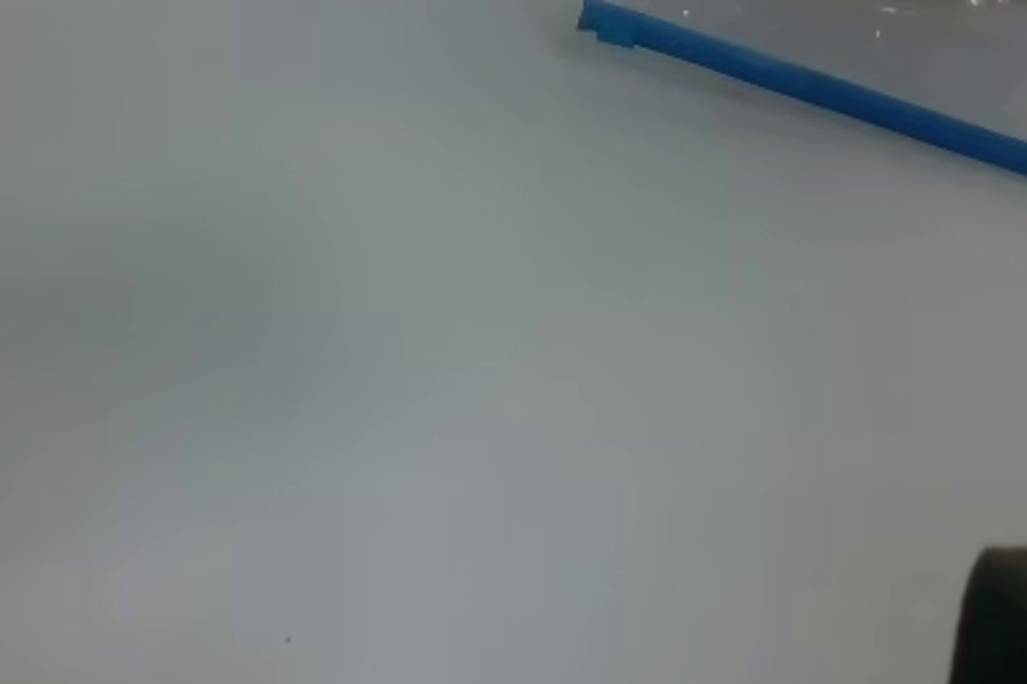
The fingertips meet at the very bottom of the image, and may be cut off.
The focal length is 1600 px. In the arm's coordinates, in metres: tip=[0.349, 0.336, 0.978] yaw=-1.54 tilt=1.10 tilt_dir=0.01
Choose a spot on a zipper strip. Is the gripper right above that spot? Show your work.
Zipper strip: pixel (880, 109)
Going straight down, the gripper lands: below the picture
Error right in the picture ~ 0.145 m
Error up in the picture ~ 0.289 m
Picture right, in the arm's axes = (cos(yaw), sin(yaw)) = (cos(-1.54), sin(-1.54)) = (0.031, -1.000)
Picture up, in the arm's axes = (-sin(yaw), cos(yaw)) = (1.000, 0.031)
Move = error right * picture right + error up * picture up = 0.145 * (0.031, -1.000) + 0.289 * (1.000, 0.031) = (0.293, -0.136) m
New position = tip + move = (0.349, 0.336) + (0.293, -0.136) = (0.642, 0.200) m
Distance to move = sqrt(0.293**2 + (-0.136)**2) = 0.323 m
Lined up (within 0.02 m)? 0.323 >= 0.02, so no
